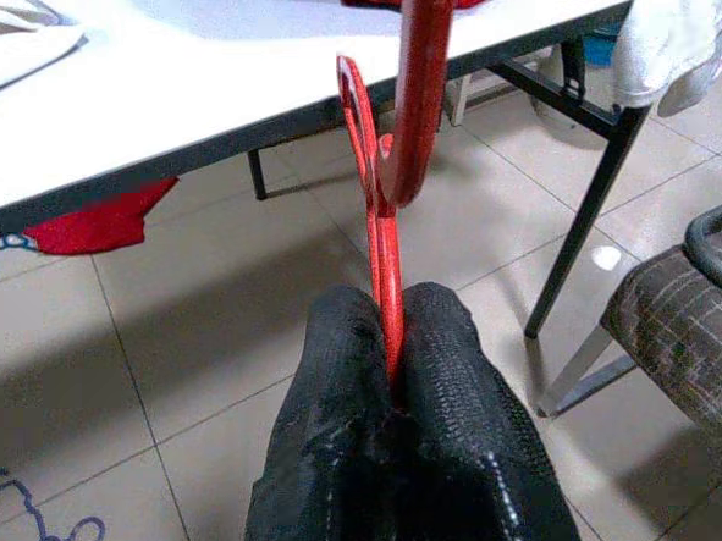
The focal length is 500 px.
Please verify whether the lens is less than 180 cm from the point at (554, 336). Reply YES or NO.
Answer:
YES.
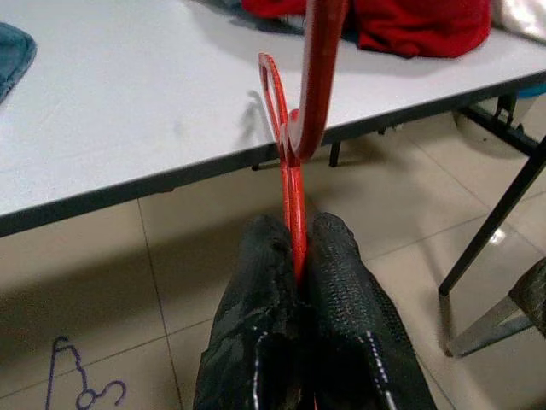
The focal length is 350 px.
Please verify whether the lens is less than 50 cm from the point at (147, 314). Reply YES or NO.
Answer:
NO.
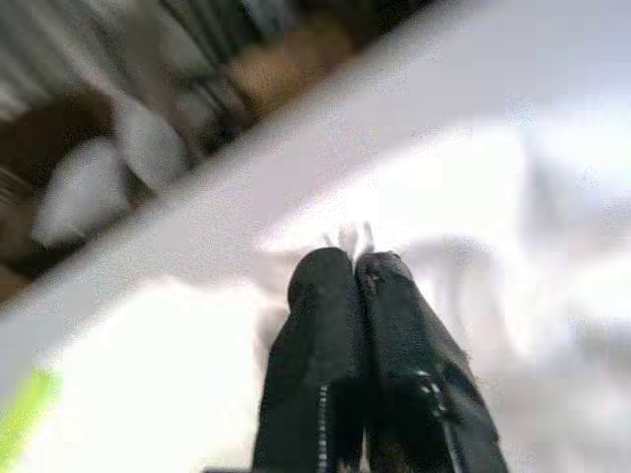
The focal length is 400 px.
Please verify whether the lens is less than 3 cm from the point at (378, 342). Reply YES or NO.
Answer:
NO.
